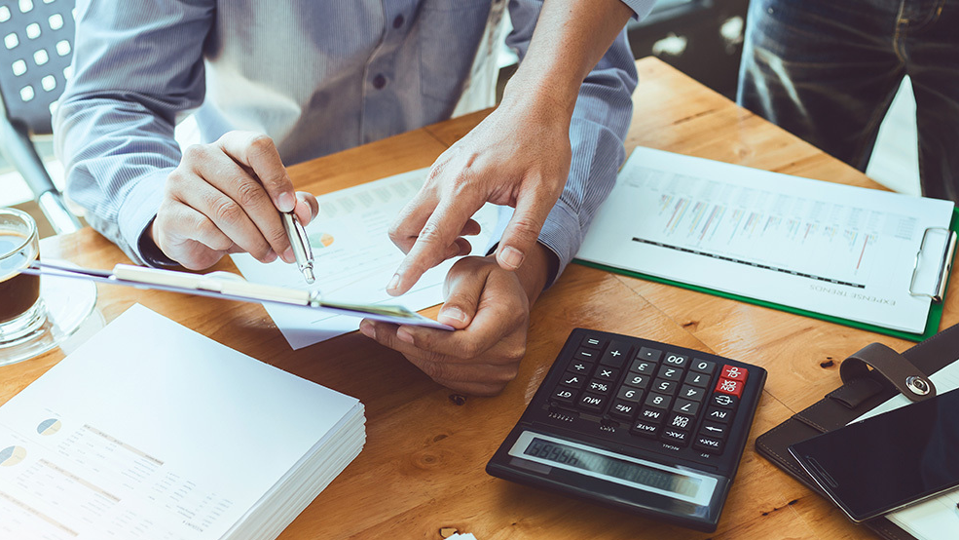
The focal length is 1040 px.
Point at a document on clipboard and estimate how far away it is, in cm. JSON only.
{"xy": [780, 242], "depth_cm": 82.3}
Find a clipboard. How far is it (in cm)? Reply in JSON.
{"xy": [232, 291], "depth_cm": 60.1}
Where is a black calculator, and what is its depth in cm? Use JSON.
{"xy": [635, 427], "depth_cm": 64.0}
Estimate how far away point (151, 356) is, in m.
0.695
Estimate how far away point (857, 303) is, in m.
0.762
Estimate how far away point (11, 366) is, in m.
0.721
